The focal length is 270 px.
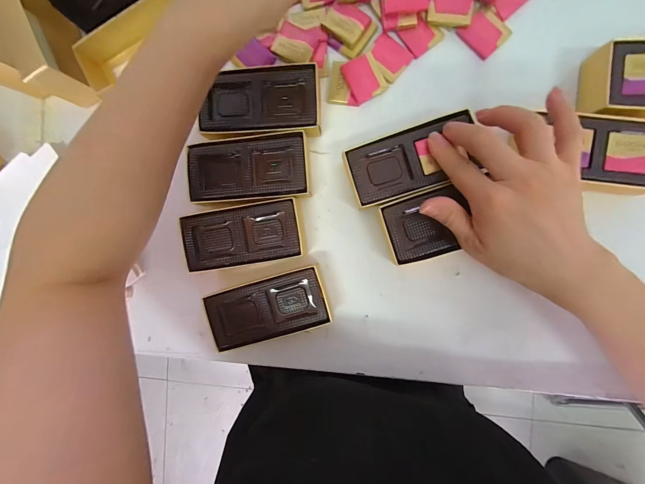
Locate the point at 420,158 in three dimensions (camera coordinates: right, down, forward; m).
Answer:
(0.088, -0.074, 0.243)

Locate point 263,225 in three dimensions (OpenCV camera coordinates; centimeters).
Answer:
(-5.6, -1.6, 25.9)

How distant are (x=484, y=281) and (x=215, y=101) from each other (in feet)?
1.008

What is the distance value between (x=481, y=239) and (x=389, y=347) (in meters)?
0.139

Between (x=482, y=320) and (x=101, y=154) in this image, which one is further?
(x=482, y=320)

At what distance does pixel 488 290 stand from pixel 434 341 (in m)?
0.073

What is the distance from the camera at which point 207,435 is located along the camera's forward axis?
315mm

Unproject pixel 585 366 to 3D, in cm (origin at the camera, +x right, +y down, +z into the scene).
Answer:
(24.6, 11.6, 25.5)

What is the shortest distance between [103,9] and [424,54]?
0.311 m

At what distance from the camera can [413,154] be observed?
0.798ft

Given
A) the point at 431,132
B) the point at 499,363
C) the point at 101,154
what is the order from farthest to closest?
1. the point at 499,363
2. the point at 431,132
3. the point at 101,154

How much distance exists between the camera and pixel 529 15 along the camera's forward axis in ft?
0.826

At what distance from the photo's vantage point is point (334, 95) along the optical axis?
0.881ft

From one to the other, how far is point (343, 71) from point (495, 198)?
184 mm

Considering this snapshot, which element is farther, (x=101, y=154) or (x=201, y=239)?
(x=201, y=239)

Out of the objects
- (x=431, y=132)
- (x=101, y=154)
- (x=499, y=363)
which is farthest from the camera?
(x=499, y=363)

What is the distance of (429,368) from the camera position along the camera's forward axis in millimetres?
270

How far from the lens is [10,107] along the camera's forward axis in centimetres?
29.7

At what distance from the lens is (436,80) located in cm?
26.6

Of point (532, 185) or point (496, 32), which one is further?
point (496, 32)

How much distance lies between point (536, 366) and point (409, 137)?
25.1cm

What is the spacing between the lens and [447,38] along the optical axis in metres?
0.258

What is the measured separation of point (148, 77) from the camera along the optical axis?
166 mm
